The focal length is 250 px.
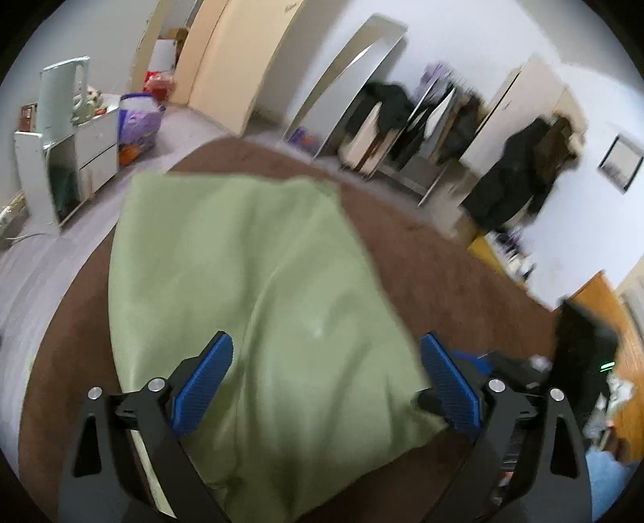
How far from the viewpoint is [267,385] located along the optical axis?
0.506ft

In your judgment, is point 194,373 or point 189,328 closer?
point 194,373

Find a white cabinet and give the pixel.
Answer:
[65,169]

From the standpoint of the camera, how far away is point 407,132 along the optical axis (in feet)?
5.494

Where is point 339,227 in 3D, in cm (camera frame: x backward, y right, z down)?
(-28.1, 1.9, -4.4)

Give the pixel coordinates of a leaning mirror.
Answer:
[350,81]

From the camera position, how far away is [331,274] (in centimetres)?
23.4

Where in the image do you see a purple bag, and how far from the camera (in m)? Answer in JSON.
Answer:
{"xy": [139, 121], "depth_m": 0.708}

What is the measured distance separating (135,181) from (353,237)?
0.241 meters

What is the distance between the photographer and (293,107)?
5.841 ft

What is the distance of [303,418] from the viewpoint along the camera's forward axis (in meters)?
0.140

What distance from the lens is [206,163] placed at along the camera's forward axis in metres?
0.362

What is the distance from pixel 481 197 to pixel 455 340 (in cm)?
145.2

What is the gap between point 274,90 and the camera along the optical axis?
1.678 metres

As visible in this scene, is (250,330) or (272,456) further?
(250,330)

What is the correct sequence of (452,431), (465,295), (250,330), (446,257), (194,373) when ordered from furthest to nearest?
1. (446,257)
2. (465,295)
3. (452,431)
4. (250,330)
5. (194,373)

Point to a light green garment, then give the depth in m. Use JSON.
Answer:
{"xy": [250, 282], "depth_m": 0.196}

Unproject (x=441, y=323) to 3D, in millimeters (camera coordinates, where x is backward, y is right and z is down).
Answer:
(-398, 213, 102)

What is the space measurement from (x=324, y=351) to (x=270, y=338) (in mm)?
42

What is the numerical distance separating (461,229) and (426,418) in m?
1.930
